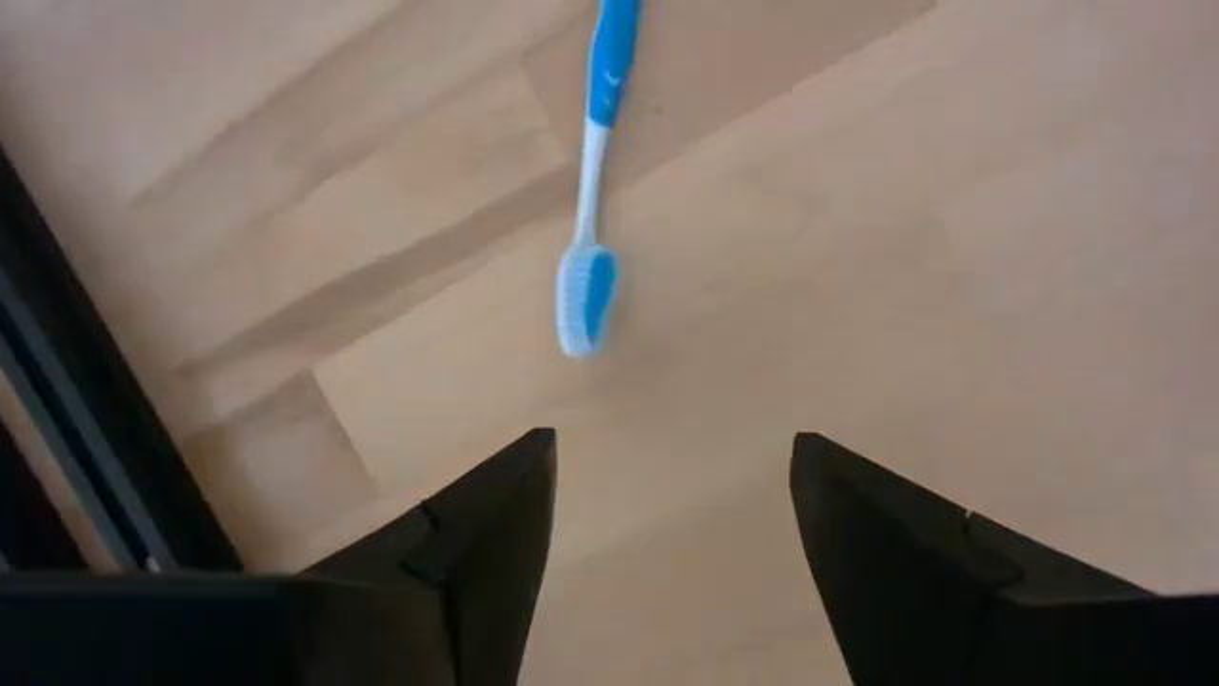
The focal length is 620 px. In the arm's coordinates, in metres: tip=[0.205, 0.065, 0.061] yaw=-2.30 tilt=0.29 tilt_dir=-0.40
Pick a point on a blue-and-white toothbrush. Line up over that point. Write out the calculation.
Blue-and-white toothbrush: at (585, 284)
Spot straight below the gripper: (673, 395)
Gap right in the picture ≈ -0.024 m
Gap up in the picture ≈ 0.032 m
Picture right, in the arm's axes = (cos(yaw), sin(yaw)) = (cos(-2.30), sin(-2.30)) = (-0.666, -0.746)
Picture up, in the arm's axes = (-sin(yaw), cos(yaw)) = (0.746, -0.666)
Move = gap right × picture right + gap up × picture up = -0.024 × (-0.666, -0.746) + 0.032 × (0.746, -0.666) = (0.040, -0.003) m
Goal = tip + move = (0.205, 0.065) + (0.040, -0.003) = (0.245, 0.062) m
Length of the move = √(0.040² + (-0.003)²) = 0.040 m
Already lined up (within 0.02 m)? 0.040 ≥ 0.02, so no
